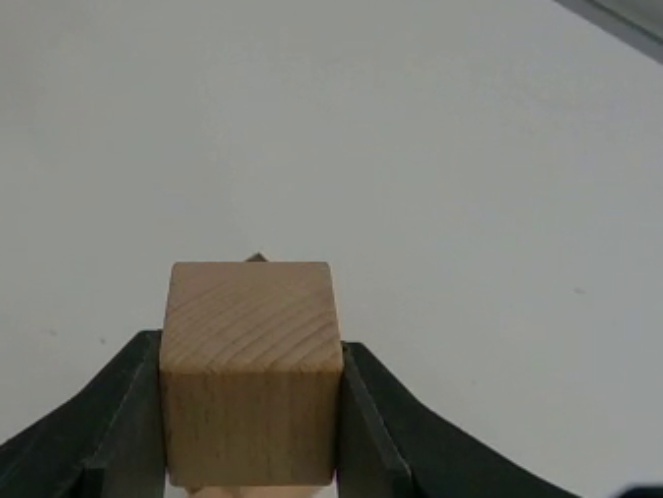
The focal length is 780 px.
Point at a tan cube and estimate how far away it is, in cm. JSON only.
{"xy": [250, 343], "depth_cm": 12.8}
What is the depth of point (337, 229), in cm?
44.9
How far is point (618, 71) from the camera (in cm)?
52.9
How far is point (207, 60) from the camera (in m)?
0.547
